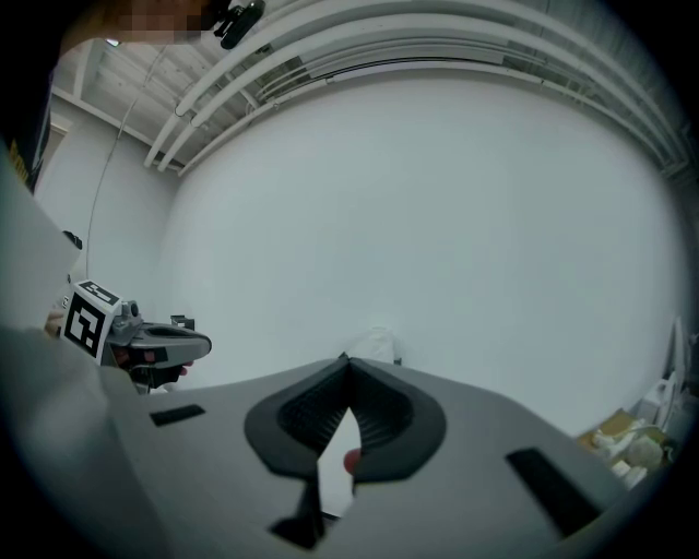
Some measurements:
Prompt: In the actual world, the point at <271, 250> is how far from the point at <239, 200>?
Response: 425 millimetres.

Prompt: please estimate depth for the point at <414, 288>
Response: 429 millimetres.

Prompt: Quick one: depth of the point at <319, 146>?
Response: 607 millimetres.

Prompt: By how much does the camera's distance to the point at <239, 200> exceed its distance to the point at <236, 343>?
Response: 116 millimetres.

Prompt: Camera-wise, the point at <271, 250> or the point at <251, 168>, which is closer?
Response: The point at <271, 250>.

